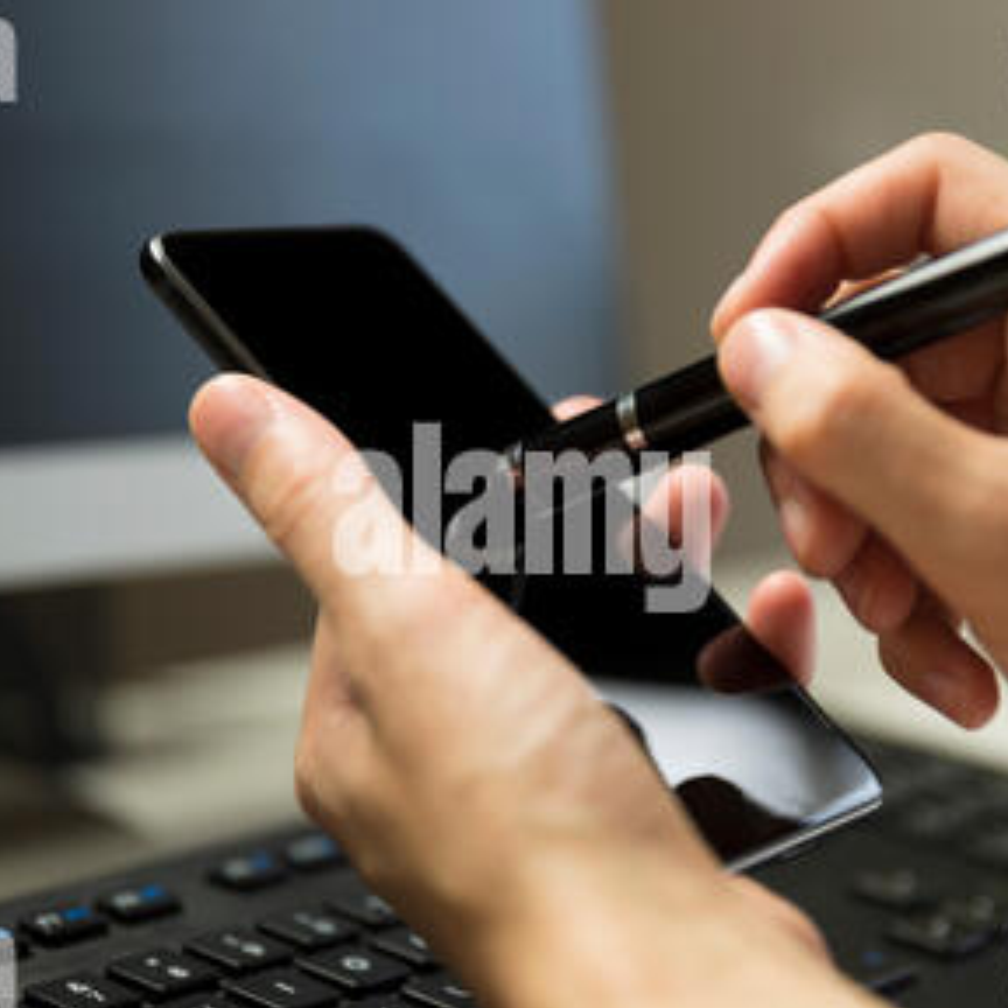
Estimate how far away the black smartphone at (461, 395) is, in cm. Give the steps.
Edge pixels: (232, 232), (843, 824)
Physical size across the view ≈ 21.9 cm
Size in pixels = √((843 − 232)² + (824 − 232)²) = 851 px
Focal length ≈ 1480 px
Distance from the camera = focal length × physical size ÷ size in pixels = 1480 × 21.9 ÷ 851 = 38.1 cm
